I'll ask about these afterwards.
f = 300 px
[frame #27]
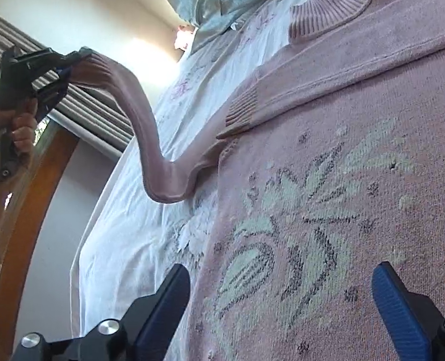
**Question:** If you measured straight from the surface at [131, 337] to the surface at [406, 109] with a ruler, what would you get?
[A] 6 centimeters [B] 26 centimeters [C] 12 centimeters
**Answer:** B

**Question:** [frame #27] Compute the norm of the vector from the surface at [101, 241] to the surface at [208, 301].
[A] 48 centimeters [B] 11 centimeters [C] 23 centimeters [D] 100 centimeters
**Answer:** A

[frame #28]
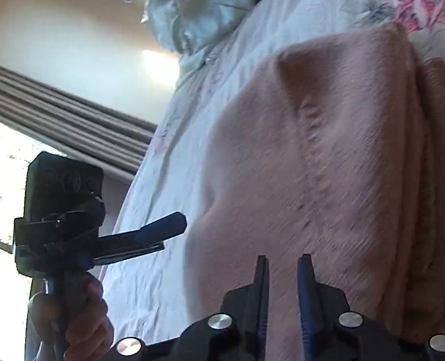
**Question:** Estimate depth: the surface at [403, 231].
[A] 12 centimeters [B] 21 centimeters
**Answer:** A

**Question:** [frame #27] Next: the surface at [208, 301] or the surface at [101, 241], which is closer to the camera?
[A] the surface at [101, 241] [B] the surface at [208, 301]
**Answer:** B

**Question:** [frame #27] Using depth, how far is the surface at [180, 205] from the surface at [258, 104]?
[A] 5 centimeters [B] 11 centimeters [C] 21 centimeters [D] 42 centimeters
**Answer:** C

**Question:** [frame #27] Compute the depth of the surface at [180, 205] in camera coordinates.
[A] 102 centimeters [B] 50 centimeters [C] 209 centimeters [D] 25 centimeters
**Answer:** B

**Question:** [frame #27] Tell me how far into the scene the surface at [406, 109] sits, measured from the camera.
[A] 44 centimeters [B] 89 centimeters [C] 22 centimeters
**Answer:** C

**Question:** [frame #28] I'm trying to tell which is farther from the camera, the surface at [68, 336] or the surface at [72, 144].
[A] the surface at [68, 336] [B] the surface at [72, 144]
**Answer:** B

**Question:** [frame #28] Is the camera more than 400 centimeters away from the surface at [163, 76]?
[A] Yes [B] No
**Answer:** B

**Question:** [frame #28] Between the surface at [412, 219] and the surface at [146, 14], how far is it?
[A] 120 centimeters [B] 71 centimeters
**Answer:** A

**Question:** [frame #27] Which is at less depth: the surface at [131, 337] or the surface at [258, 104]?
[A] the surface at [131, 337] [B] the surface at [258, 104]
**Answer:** A

